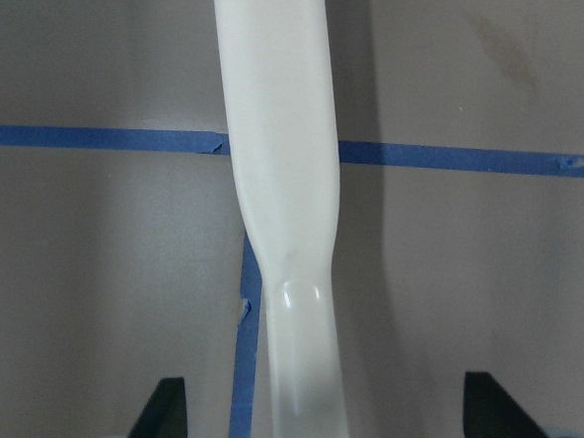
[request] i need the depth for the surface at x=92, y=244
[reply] 21.7 centimetres
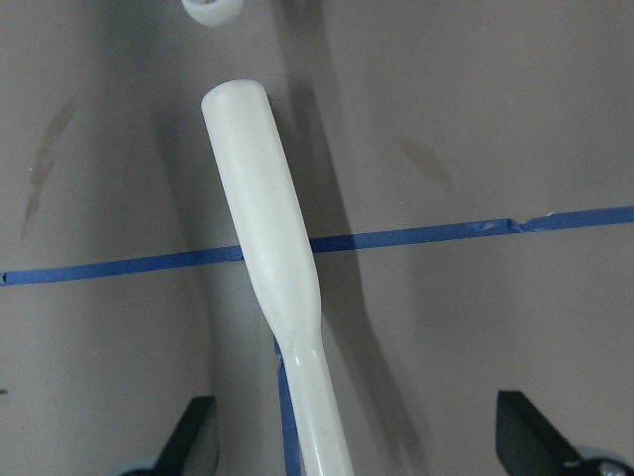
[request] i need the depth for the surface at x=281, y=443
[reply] 30.6 centimetres
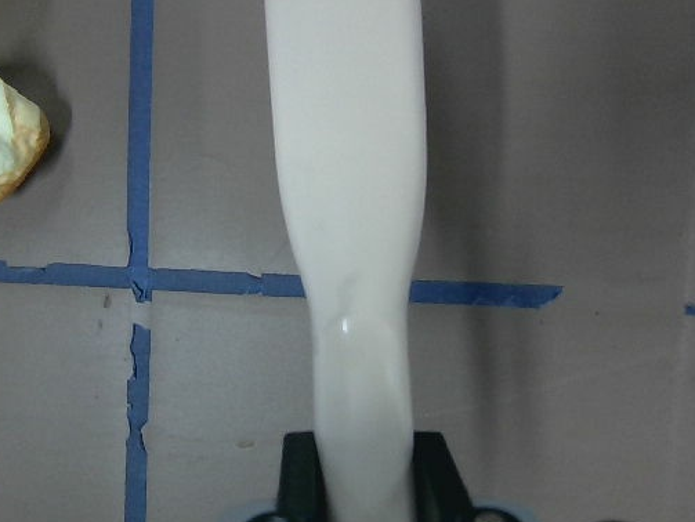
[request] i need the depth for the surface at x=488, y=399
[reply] 28.4 centimetres
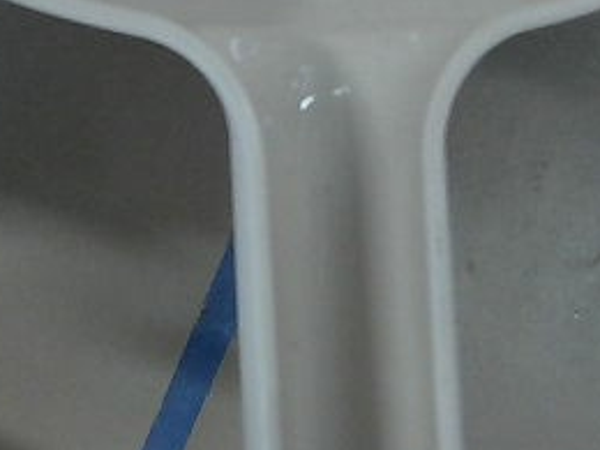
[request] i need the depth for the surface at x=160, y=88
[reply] 25.0 centimetres
